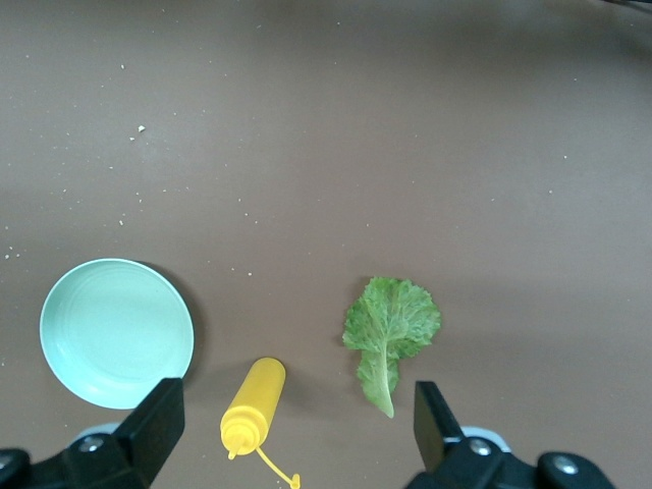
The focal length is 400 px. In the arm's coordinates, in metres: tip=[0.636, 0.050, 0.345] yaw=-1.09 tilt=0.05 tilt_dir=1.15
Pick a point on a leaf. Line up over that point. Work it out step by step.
Leaf: at (394, 318)
Where the gripper would land: (325, 271)
Error right in the picture ≈ 0.087 m
Error up in the picture ≈ -0.059 m
Picture right, in the arm's axes = (cos(yaw), sin(yaw)) = (cos(-1.09), sin(-1.09)) = (0.462, -0.887)
Picture up, in the arm's axes = (-sin(yaw), cos(yaw)) = (0.887, 0.462)
Move = error right × picture right + error up × picture up = 0.087 × (0.462, -0.887) + (-0.059) × (0.887, 0.462) = (-0.012, -0.104) m
Target = tip + move = (0.636, 0.050) + (-0.012, -0.104) = (0.624, -0.054) m
Length of the move = √((-0.012)² + (-0.104)²) = 0.105 m
Lined up already (within 0.02 m)? 0.105 ≥ 0.02, so no
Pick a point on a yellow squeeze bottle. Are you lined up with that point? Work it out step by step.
Yellow squeeze bottle: at (248, 418)
Where the gripper would land: (325, 271)
Error right in the picture ≈ -0.072 m
Error up in the picture ≈ -0.120 m
Picture right, in the arm's axes = (cos(yaw), sin(yaw)) = (cos(-1.09), sin(-1.09)) = (0.462, -0.887)
Picture up, in the arm's axes = (-sin(yaw), cos(yaw)) = (0.887, 0.462)
Move = error right × picture right + error up × picture up = -0.072 × (0.462, -0.887) + (-0.120) × (0.887, 0.462) = (-0.140, 0.008) m
Target = tip + move = (0.636, 0.050) + (-0.140, 0.008) = (0.496, 0.058) m
Length of the move = √((-0.140)² + 0.008²) = 0.140 m
Lined up (within 0.02 m)? 0.140 ≥ 0.02, so no
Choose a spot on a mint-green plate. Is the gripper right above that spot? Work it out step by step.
Mint-green plate: at (116, 323)
Where the gripper would land: (325, 271)
Error right in the picture ≈ -0.278 m
Error up in the picture ≈ -0.066 m
Picture right, in the arm's axes = (cos(yaw), sin(yaw)) = (cos(-1.09), sin(-1.09)) = (0.462, -0.887)
Picture up, in the arm's axes = (-sin(yaw), cos(yaw)) = (0.887, 0.462)
Move = error right × picture right + error up × picture up = -0.278 × (0.462, -0.887) + (-0.066) × (0.887, 0.462) = (-0.187, 0.216) m
Target = tip + move = (0.636, 0.050) + (-0.187, 0.216) = (0.449, 0.266) m
Length of the move = √((-0.187)² + 0.216²) = 0.286 m
Lined up (within 0.02 m)? 0.286 ≥ 0.02, so no
